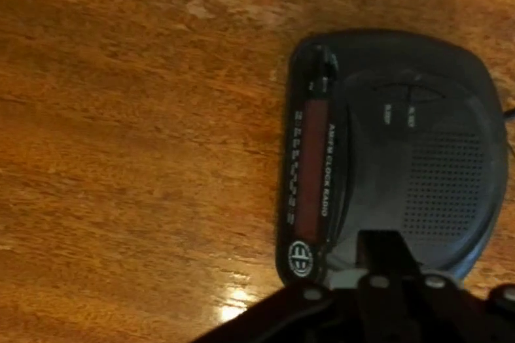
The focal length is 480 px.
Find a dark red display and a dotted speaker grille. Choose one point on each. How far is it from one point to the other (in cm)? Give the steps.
Dark red display: pixel (313, 134), depth ≈ 23.4 cm
Dotted speaker grille: pixel (447, 153), depth ≈ 21.9 cm
Difference in the image plane ≈ 6.1 cm
Depth difference = 23.4 - 21.9 = 1.5 cm
Distance = √(difference in the image plane² + depth difference²) = √(6.1² + 1.5²) = 6.3 cm
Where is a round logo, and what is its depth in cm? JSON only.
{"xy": [299, 248], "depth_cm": 25.0}
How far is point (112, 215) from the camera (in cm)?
27.5
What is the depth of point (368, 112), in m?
0.216
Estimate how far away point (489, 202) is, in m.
0.229
